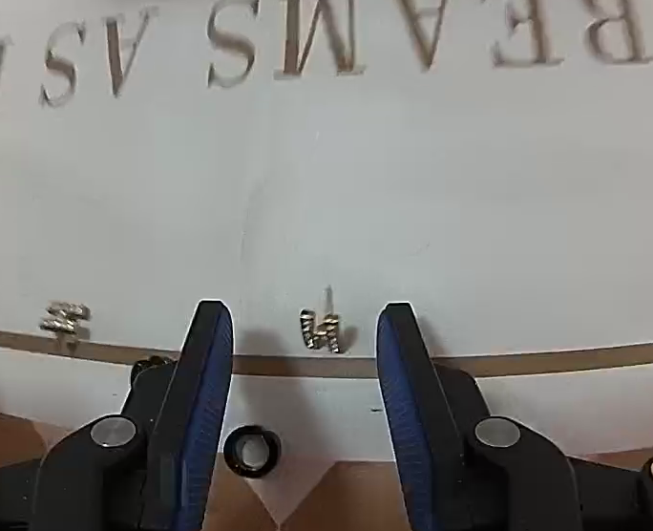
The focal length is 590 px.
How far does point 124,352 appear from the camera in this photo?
0.148 m

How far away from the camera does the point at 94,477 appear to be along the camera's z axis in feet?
0.237

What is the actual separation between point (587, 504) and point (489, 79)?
105mm

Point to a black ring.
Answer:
(251, 450)

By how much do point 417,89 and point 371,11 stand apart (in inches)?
1.05

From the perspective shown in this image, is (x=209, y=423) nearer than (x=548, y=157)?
Yes

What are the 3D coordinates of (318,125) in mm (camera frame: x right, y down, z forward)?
(-2, -35, 147)

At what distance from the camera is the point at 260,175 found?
148mm

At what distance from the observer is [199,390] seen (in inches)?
3.71

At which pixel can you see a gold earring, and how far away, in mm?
[325, 330], 139 mm

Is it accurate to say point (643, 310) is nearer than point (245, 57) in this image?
Yes

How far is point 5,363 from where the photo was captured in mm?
155

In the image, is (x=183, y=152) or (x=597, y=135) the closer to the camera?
(x=597, y=135)

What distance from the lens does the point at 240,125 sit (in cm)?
15.1

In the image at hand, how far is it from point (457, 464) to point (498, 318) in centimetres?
5.8

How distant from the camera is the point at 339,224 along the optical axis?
0.466 feet

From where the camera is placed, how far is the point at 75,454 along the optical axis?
76 millimetres

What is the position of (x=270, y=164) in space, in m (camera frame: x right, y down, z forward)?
(-0.014, -0.025, 0.148)

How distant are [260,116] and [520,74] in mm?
69
